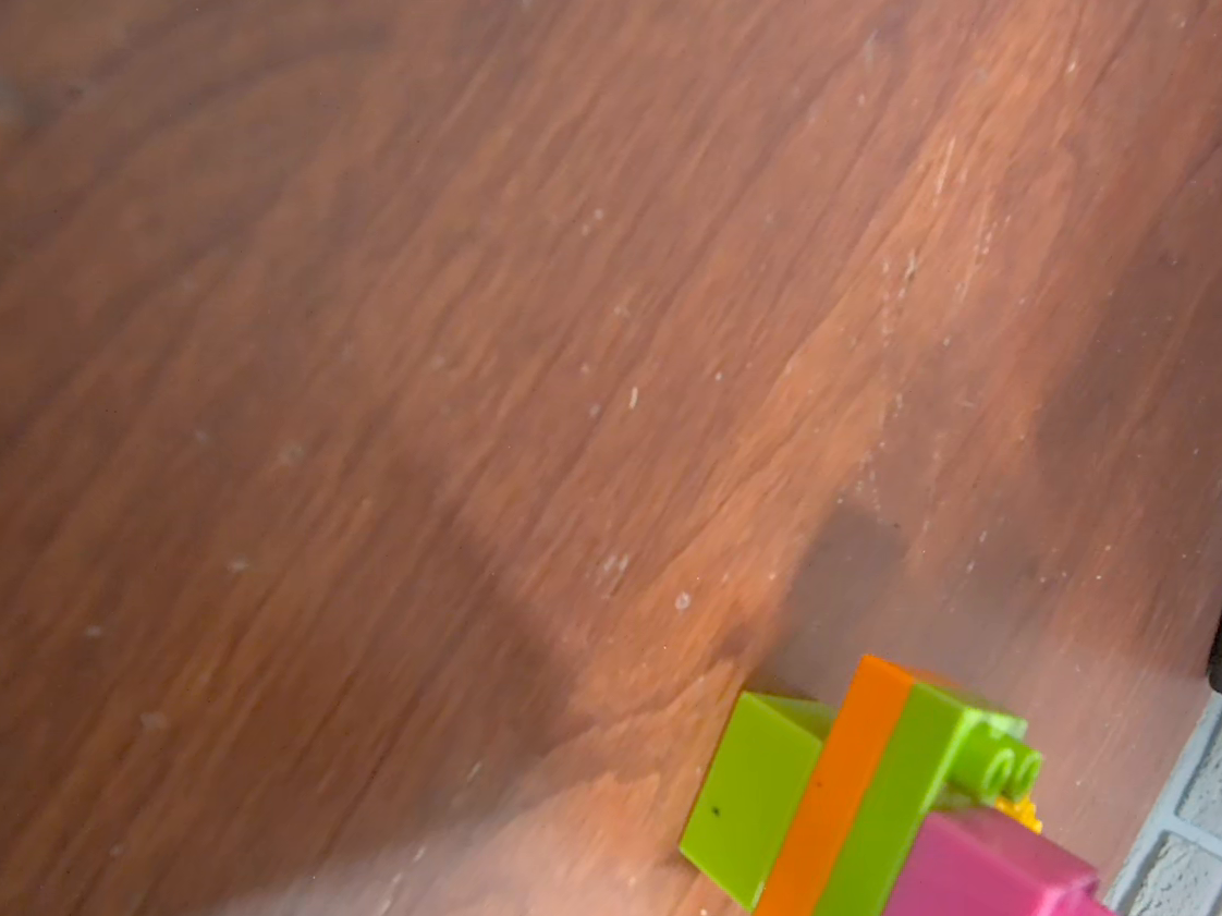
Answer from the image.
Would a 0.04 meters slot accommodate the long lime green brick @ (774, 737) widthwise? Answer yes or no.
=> yes
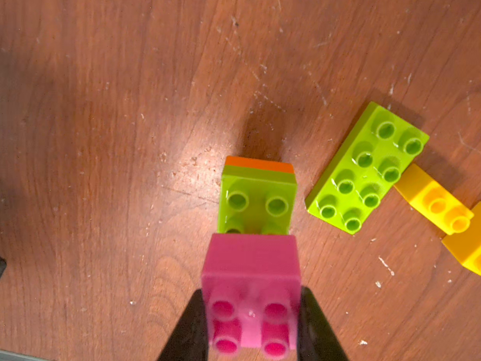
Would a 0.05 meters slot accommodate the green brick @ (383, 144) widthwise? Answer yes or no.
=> yes
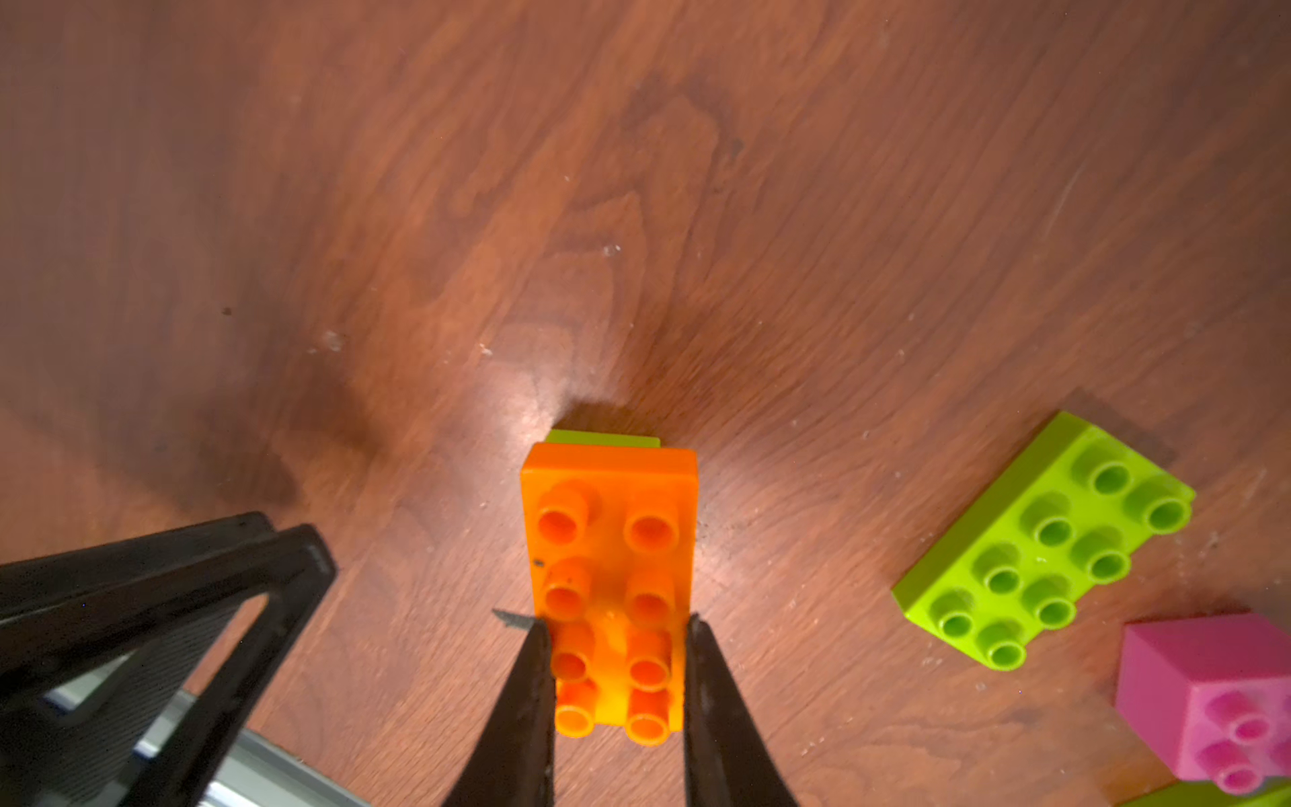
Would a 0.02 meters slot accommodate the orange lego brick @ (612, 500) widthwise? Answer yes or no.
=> no
